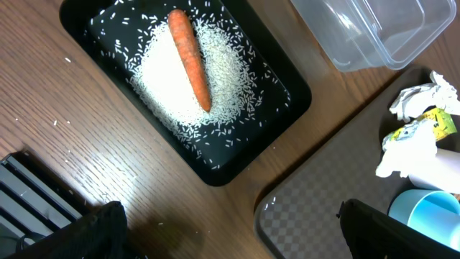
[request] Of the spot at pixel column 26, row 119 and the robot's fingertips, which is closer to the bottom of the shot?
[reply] the robot's fingertips
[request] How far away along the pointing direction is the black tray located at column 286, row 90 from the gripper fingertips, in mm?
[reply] 261
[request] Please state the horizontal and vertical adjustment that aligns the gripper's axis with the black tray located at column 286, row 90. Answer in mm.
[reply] 80 to the right, 26 down
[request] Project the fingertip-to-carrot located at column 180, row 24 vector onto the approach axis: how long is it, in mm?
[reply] 235
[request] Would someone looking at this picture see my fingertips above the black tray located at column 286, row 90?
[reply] no
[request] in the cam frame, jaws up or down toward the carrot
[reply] up
